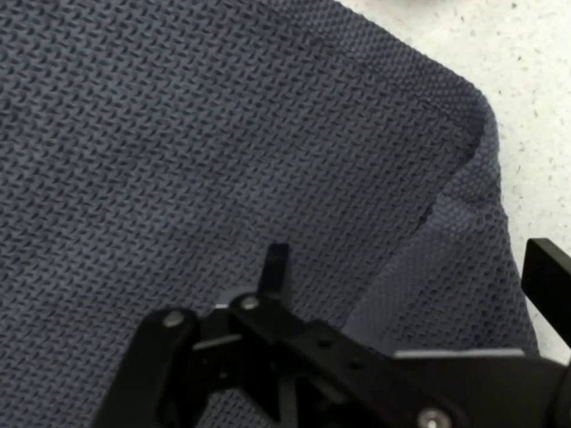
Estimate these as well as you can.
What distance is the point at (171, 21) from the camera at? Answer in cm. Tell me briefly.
I'd say 17.7 cm.

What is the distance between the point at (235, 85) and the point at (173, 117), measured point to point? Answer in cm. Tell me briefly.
~2.9 cm

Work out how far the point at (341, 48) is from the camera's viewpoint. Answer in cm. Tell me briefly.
Roughly 18.3 cm.

